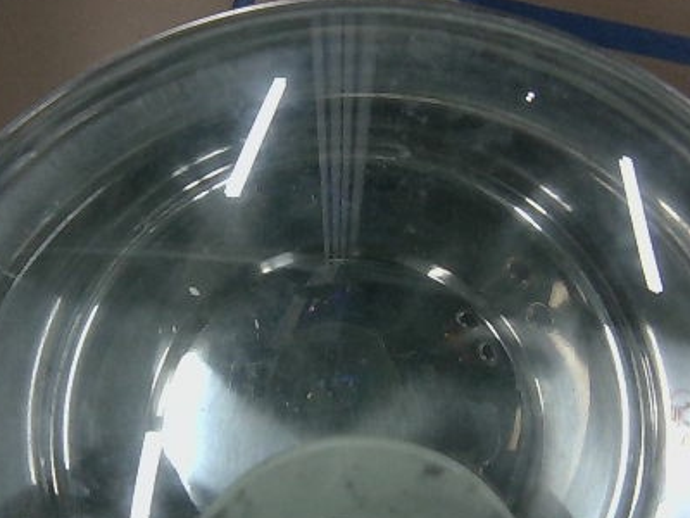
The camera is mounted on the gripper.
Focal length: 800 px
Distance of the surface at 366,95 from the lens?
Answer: 0.185 meters
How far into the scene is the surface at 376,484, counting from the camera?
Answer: 0.131 meters
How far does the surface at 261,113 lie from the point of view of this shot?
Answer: 0.183 meters
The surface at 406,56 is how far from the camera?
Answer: 0.180 meters
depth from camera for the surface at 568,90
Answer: 0.181 meters
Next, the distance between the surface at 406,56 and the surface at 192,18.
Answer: 0.143 meters
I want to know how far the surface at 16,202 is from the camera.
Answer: 0.170 meters
